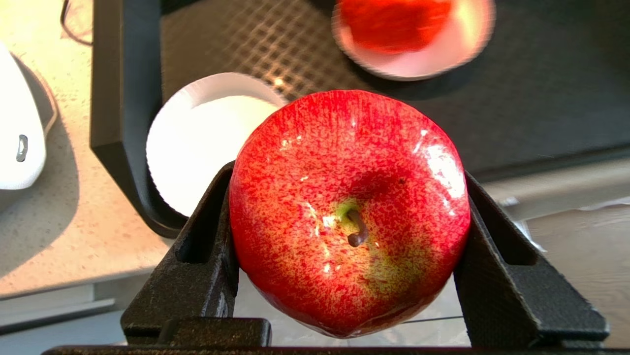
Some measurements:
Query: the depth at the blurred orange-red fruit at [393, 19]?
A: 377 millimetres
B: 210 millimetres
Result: B
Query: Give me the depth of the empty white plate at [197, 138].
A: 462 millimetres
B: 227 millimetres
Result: B
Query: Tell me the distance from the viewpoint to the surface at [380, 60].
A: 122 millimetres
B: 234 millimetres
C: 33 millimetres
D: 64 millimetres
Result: B
